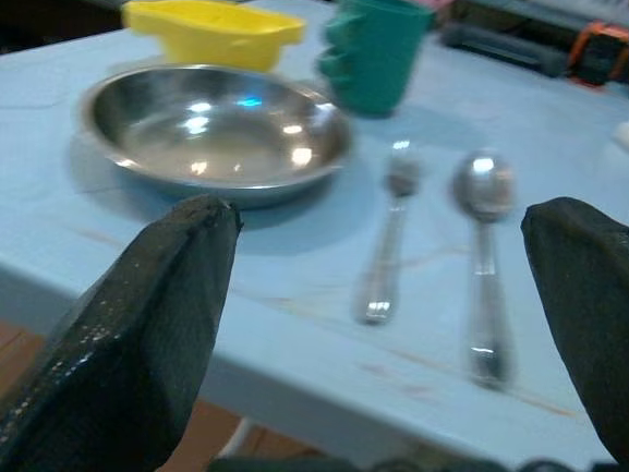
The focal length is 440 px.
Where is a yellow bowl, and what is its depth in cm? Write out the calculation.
Pixel: (197, 29)
Edge pixels: (125, 23), (299, 42)
Size in the image = √((299 - 125)² + (42 - 23)²) = 175 px
Physical size ≈ 13.1 cm
Depth = focal length × physical size / size in the image = 440 × 13.1 / 175 = 32.9 cm
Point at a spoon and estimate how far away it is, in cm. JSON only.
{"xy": [483, 183], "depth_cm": 28.2}
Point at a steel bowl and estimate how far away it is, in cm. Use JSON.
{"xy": [251, 138], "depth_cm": 29.4}
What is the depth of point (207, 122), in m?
0.30
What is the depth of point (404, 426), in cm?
15.5
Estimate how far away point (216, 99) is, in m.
0.31
